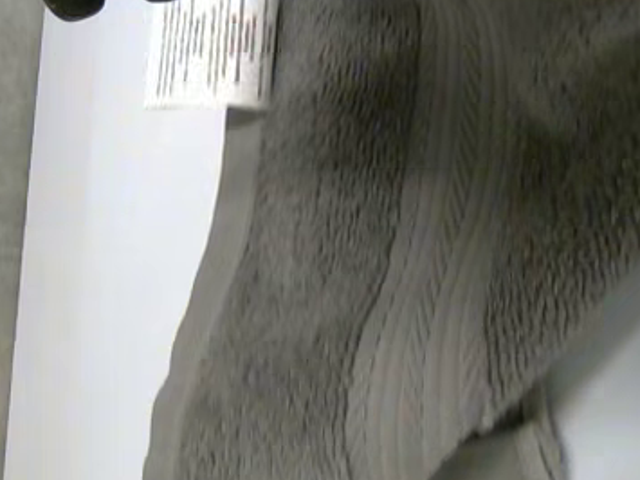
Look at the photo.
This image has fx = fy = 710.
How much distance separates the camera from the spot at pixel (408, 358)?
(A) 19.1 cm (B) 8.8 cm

A

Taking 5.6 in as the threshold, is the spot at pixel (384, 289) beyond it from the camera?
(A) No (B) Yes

B

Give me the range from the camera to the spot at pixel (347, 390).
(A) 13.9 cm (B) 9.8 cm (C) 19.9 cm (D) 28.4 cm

C

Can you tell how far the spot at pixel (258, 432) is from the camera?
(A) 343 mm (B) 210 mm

B

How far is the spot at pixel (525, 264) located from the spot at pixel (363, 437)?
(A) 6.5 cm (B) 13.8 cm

A

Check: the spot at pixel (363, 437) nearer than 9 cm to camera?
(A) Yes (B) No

B

